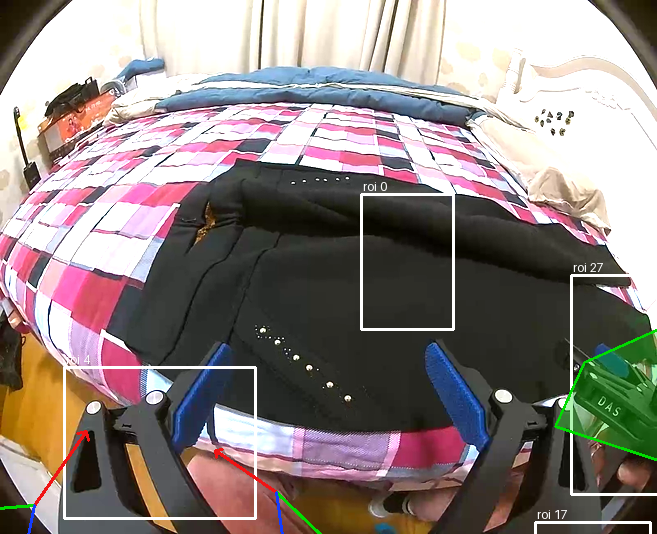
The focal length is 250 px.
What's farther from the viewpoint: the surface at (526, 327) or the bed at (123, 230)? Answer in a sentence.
That would be the bed at (123, 230).
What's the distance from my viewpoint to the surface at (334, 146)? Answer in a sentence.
The surface at (334, 146) sits about 17.7 inches away.
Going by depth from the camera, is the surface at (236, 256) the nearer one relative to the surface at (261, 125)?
Yes.
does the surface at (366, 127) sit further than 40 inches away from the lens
No.
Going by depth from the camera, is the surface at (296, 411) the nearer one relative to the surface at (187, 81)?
Yes.
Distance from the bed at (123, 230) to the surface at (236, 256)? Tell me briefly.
approx 7.4 inches
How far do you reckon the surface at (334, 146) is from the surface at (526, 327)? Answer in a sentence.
I'd say 17.4 inches.
